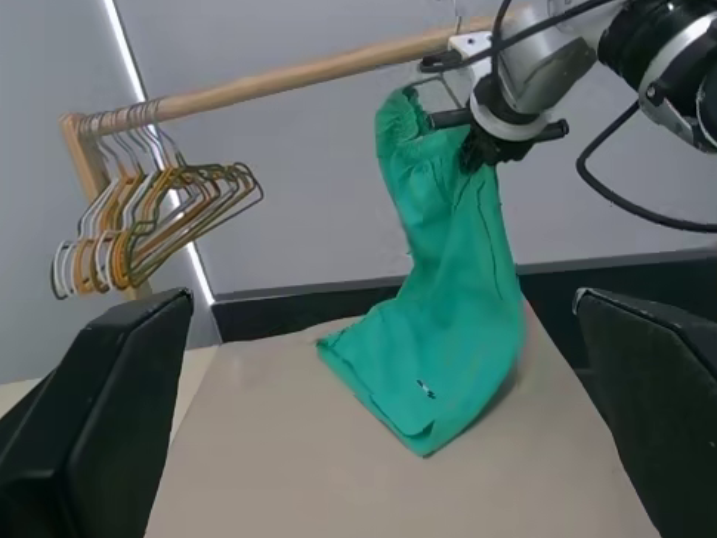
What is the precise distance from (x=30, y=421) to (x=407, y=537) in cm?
36.8

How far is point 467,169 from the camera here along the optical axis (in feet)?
1.794

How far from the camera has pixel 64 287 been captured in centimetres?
64.2

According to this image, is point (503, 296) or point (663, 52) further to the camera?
point (503, 296)

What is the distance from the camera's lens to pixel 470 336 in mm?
577

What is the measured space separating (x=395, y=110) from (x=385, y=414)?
28.8 centimetres

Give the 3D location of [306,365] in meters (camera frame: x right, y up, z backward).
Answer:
(-0.058, -0.107, -0.641)

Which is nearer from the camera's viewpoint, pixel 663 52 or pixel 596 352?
pixel 596 352

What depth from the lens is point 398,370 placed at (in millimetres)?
579

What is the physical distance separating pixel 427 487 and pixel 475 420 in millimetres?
82

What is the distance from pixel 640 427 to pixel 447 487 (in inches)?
14.21

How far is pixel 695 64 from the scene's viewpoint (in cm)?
33.8

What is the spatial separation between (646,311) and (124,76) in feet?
4.922

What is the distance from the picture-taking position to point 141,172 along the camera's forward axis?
28.50 inches

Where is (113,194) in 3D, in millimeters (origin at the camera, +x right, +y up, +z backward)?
(-309, 94, -716)

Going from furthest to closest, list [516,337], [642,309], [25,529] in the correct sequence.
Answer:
[516,337]
[642,309]
[25,529]

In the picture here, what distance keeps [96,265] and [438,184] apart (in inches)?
15.05

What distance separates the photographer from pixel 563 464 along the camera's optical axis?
41.9 centimetres

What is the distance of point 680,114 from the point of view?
347mm

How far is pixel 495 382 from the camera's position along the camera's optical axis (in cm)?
51.3

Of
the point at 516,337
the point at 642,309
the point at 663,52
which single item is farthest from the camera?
the point at 516,337

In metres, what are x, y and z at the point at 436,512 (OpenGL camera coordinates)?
(0.054, -0.168, -0.402)

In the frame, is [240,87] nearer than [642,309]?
No
